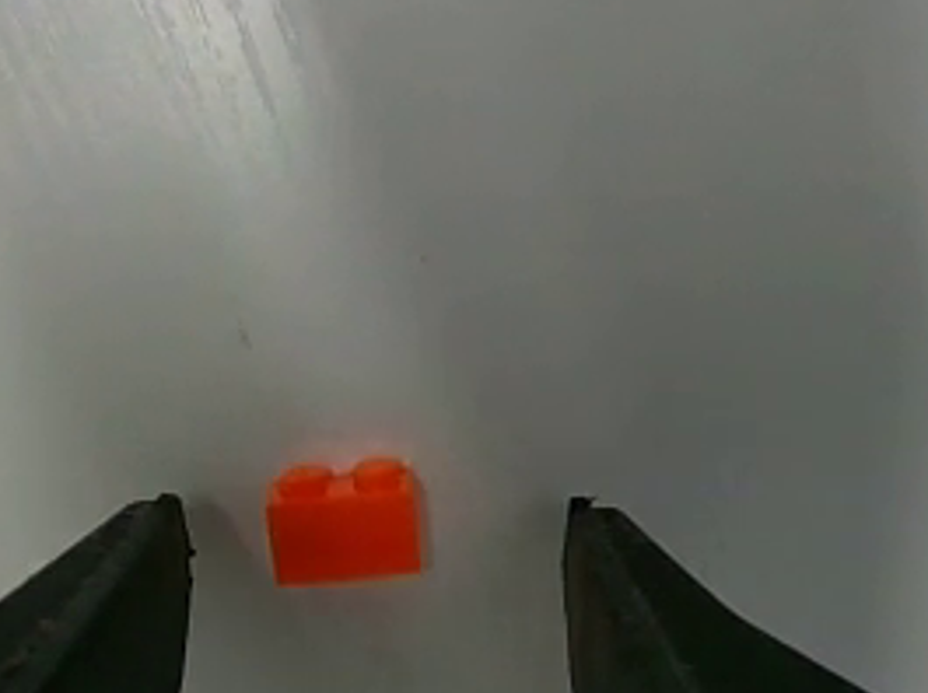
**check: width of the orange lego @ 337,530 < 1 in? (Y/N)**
Y.

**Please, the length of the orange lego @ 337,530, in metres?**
Looks like 0.017 m.

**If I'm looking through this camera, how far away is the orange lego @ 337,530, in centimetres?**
15.2 cm or so.

